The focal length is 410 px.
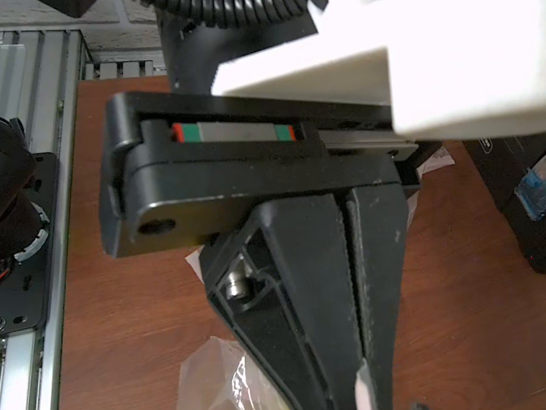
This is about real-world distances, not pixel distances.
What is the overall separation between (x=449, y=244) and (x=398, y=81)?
48.4cm

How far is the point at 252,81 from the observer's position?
104mm

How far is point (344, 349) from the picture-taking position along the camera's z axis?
106 mm

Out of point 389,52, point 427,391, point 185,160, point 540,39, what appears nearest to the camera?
point 540,39

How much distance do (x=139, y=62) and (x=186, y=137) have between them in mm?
624

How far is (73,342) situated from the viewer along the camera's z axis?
0.460m

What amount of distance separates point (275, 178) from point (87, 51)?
0.664 meters

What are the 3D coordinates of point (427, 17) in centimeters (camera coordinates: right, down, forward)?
(2.2, -2.6, 5.6)

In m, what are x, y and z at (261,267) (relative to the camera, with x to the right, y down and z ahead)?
(-0.002, 0.015, 0.113)

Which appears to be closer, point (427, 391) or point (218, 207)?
point (218, 207)

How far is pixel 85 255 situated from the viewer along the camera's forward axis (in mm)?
505

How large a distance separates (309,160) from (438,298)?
0.409 meters

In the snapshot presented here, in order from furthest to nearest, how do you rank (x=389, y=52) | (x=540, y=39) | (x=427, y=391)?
(x=427, y=391) → (x=389, y=52) → (x=540, y=39)

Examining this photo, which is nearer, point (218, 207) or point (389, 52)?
point (389, 52)

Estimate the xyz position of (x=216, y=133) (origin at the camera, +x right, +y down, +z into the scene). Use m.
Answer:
(-0.013, -0.017, 0.109)

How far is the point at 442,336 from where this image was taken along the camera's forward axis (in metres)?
0.439

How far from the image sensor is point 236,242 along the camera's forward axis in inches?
4.57

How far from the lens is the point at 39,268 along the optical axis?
0.489 meters

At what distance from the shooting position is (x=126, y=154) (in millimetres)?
104

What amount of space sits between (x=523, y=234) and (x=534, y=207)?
0.175 ft

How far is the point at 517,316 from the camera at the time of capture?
44.6 cm

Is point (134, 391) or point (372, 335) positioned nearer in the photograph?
point (372, 335)

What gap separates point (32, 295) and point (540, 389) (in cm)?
53.6
